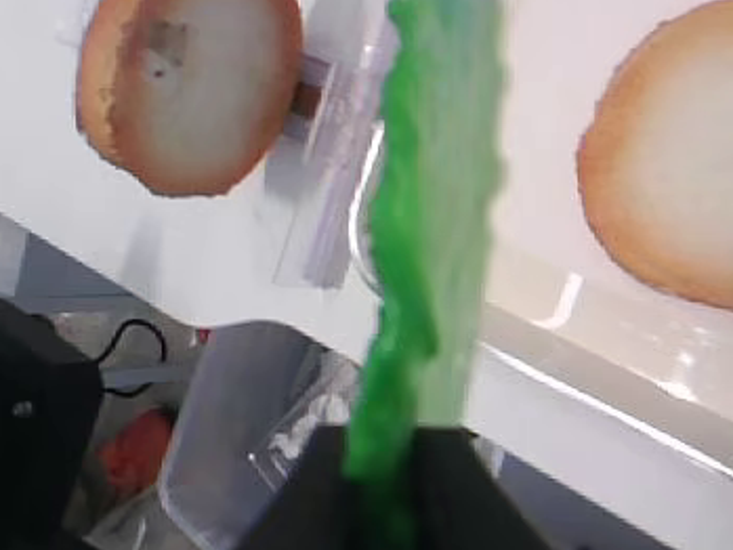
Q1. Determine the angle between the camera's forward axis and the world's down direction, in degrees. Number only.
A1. 33

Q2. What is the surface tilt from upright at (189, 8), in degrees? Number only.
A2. 1

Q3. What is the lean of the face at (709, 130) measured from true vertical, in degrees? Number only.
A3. 89

